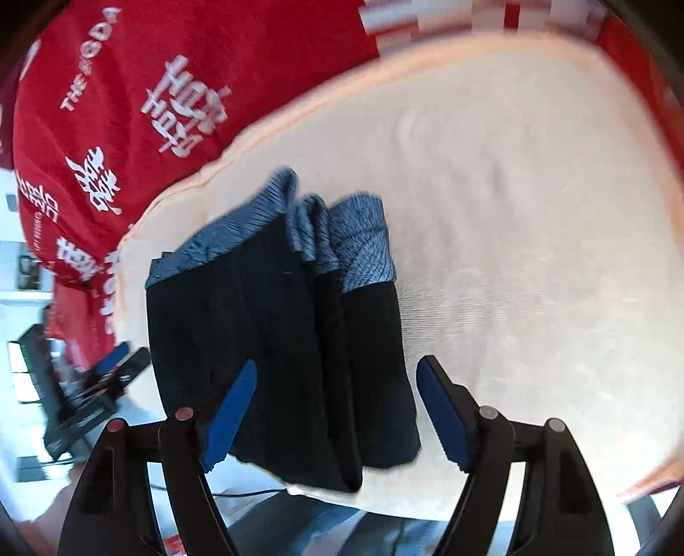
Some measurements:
Who's farther from the camera here, the point at (x=381, y=339) or the point at (x=427, y=178)? Format: JSON
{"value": "point at (x=427, y=178)"}
Determine whether the point at (x=195, y=368) is positioned farther from the camera than the point at (x=479, y=199). Format: JSON
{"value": true}
Give me the depth of the point at (x=124, y=167). Give it in cm. Format: JSON
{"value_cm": 34.5}
Can you estimate how far the point at (x=389, y=353) is from the point at (x=124, y=167), in cm? Format: JSON
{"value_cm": 55.8}
Can you tell how far the point at (x=380, y=270) is from the camera, in cm? Format: JSON
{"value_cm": 14.5}
Range to the point at (x=389, y=353), in cm? Format: JSON
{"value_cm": 13.7}
